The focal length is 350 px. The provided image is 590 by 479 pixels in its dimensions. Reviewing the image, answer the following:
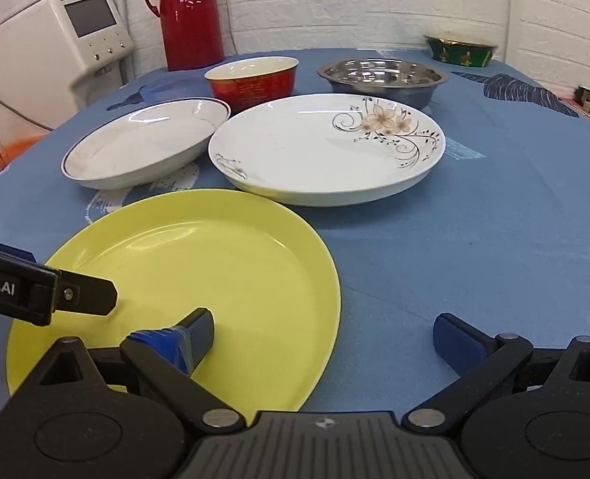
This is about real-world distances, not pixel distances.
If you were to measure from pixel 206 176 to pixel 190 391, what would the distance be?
0.239 m

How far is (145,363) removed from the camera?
0.076 metres

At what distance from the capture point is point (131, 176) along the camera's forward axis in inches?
9.70

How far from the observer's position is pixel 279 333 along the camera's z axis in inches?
6.14

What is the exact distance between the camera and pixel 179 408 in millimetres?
60

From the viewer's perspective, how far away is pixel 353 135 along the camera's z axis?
0.994 ft

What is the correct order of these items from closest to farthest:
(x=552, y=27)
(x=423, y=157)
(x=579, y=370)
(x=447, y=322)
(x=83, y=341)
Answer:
(x=579, y=370) → (x=447, y=322) → (x=83, y=341) → (x=423, y=157) → (x=552, y=27)

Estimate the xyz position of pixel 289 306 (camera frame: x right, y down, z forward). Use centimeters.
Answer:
(-0.3, 3.2, 16.7)

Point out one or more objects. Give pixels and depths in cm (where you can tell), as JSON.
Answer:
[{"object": "yellow plate", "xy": [195, 281], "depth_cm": 18.8}, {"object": "steel bowl", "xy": [381, 77]}, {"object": "red bowl", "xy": [252, 82], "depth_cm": 33.1}, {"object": "red thermos", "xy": [191, 9], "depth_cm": 61.9}, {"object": "white blue-rimmed plate", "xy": [144, 145], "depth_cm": 33.3}, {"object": "green bowl", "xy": [461, 51], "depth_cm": 55.1}]

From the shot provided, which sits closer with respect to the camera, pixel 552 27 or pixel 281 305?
pixel 281 305

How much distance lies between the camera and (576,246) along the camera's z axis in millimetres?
177

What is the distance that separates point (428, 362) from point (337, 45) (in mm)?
780

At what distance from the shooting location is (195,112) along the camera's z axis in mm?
356

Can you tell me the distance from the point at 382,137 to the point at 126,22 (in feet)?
2.750

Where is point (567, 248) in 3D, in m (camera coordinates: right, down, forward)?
(0.175, 0.007, 0.177)

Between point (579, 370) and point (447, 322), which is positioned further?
point (447, 322)

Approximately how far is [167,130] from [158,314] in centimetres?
24.1

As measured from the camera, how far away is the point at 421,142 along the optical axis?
260 millimetres
